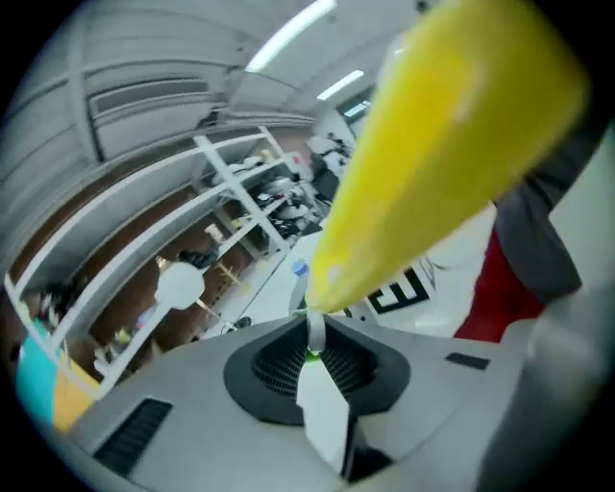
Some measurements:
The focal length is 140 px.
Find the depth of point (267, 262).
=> From the viewpoint of this photo, point (267, 262) is 1.50 metres away.
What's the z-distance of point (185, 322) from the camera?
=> Point (185, 322) is at a depth of 1.13 metres.
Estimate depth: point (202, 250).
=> From the lens, point (202, 250) is about 1.45 metres away.
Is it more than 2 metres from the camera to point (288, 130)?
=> Yes
